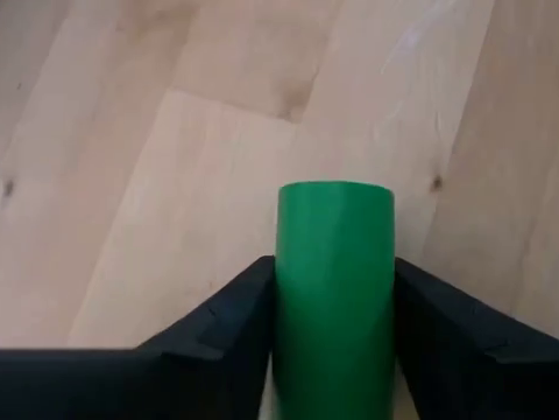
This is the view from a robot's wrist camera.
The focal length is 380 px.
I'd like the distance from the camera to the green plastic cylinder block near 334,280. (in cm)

Roughly 8.2 cm.

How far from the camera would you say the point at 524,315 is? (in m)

0.093 m from the camera.

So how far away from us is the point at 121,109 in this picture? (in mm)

It's roughly 115 mm from the lens.

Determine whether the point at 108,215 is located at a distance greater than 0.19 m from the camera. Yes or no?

no

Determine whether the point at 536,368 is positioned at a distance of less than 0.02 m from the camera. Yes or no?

no

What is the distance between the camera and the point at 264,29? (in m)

0.113 m, roughly.

